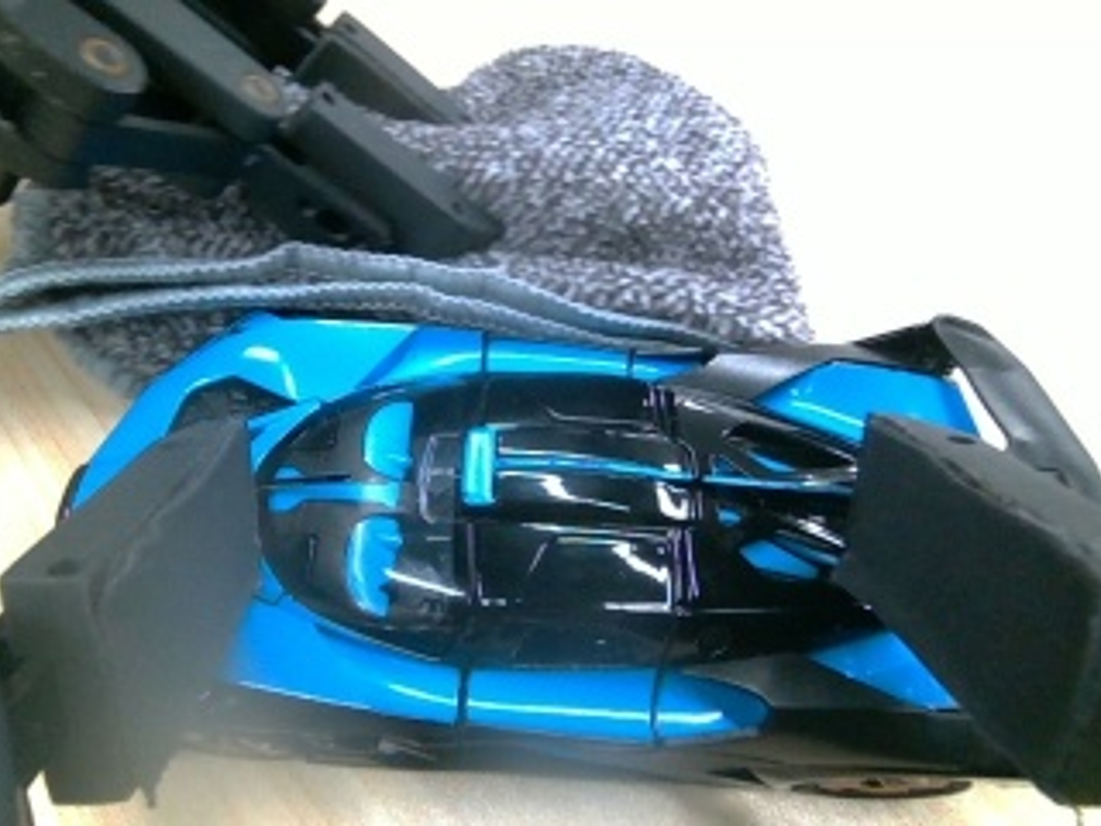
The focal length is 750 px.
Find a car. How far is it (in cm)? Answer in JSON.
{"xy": [552, 511], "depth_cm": 9.8}
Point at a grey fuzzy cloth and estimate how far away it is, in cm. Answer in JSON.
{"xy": [600, 153], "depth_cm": 12.8}
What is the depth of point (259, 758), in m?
0.105
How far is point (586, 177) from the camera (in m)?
0.126
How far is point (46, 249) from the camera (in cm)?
12.3
